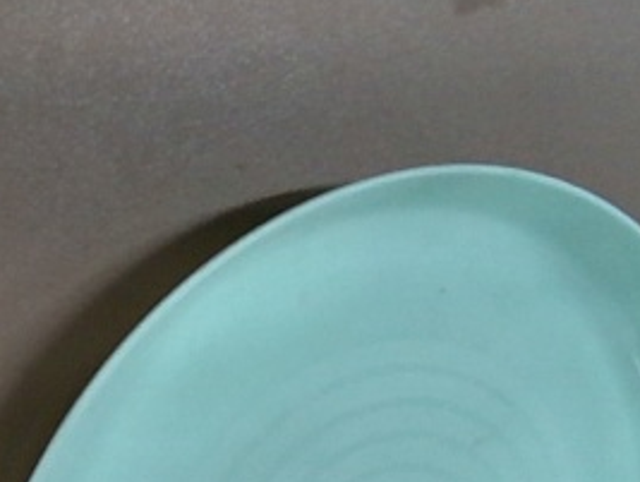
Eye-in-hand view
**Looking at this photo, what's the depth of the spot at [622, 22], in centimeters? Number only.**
21.9

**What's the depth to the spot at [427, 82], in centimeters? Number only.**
19.1

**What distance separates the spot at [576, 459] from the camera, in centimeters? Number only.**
21.8

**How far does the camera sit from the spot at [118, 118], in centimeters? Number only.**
15.7

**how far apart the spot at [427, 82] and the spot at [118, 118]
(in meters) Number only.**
0.066

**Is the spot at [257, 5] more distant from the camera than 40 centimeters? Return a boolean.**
false

